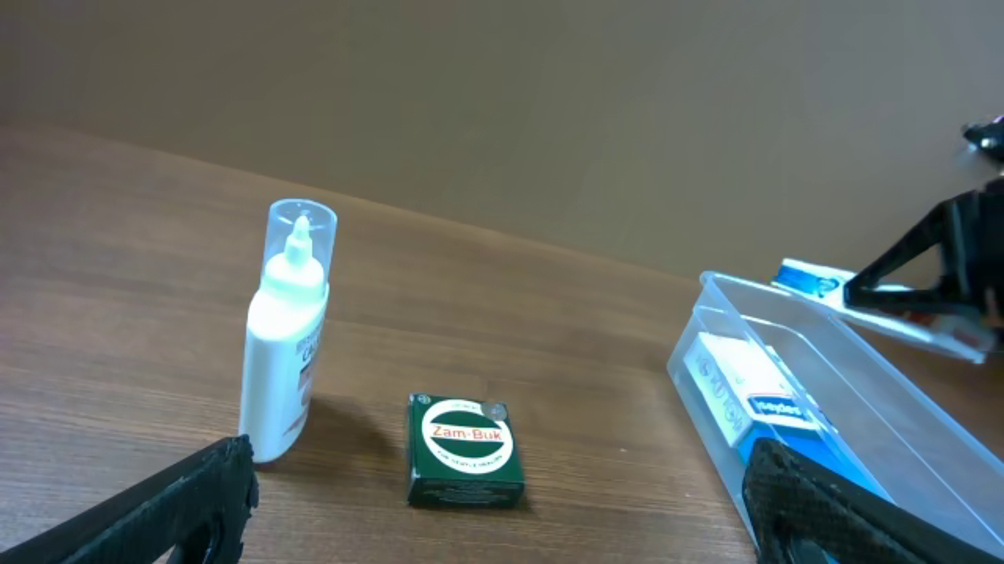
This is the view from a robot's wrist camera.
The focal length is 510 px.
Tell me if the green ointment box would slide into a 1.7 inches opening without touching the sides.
No.
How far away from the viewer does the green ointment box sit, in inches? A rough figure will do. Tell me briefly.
Estimated at 11 inches.
